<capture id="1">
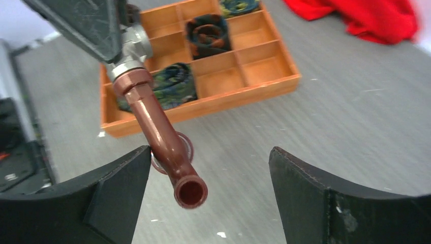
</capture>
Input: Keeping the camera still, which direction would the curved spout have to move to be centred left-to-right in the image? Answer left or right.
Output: right
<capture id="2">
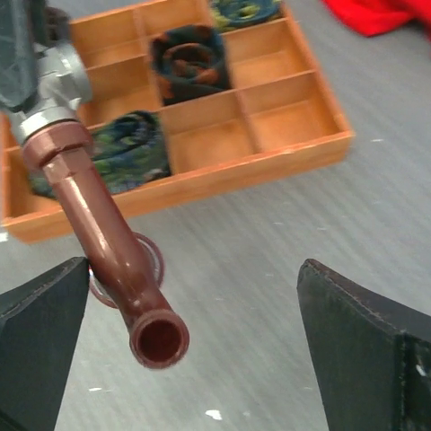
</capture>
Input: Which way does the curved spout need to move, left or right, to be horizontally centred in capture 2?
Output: right
